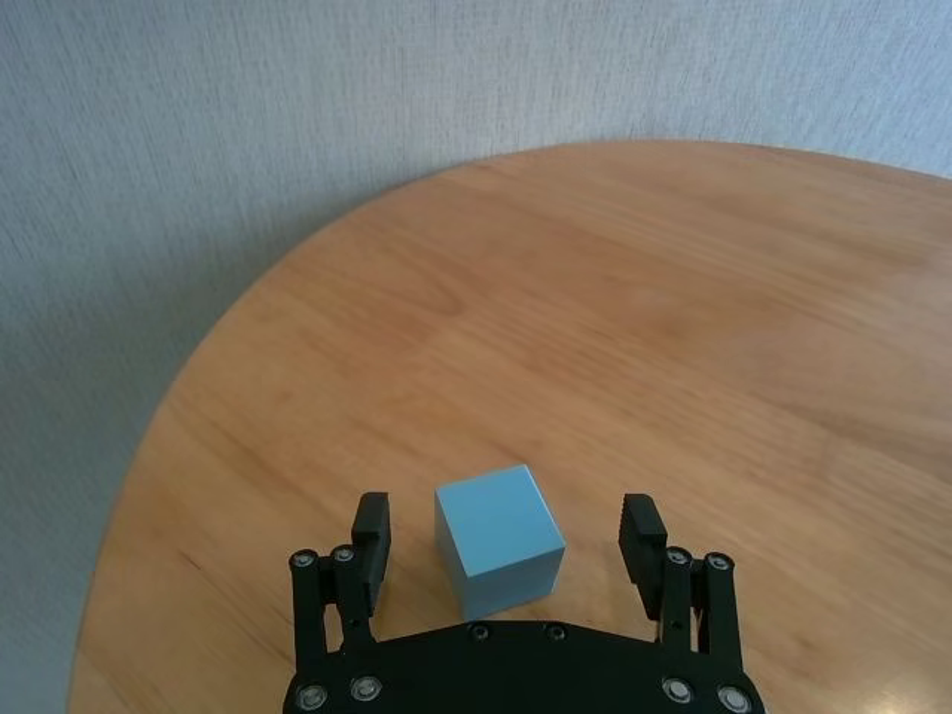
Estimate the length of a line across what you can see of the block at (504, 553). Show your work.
Physical size ≈ 4.1 cm
Endpoints: (478, 476), (522, 602)
Apparent size = √((522 - 478)² + (602 - 476)²) = 133 px
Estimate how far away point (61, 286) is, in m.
0.351
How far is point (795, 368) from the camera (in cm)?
26.6
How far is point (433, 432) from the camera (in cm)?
23.2
